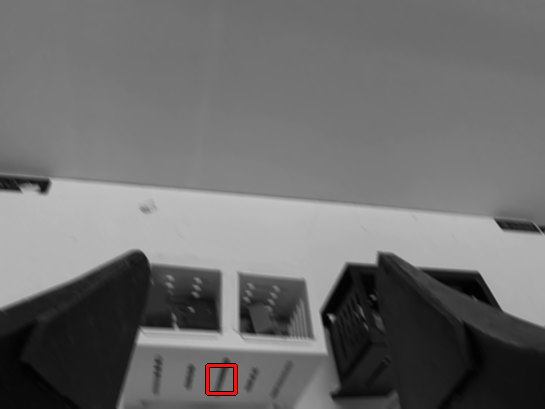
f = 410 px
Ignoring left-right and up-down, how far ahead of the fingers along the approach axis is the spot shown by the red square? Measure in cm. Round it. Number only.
5
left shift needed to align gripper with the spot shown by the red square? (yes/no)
Yes
